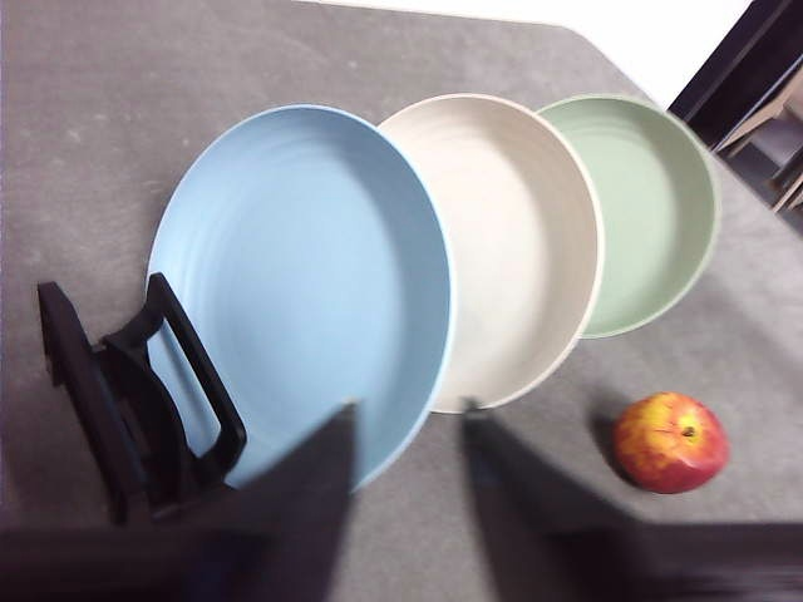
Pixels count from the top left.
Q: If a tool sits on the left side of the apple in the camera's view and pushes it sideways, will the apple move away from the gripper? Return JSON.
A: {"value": "yes"}
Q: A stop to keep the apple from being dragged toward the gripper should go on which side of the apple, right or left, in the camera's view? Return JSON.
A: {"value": "left"}
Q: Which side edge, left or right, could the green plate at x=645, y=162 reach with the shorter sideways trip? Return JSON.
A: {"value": "right"}
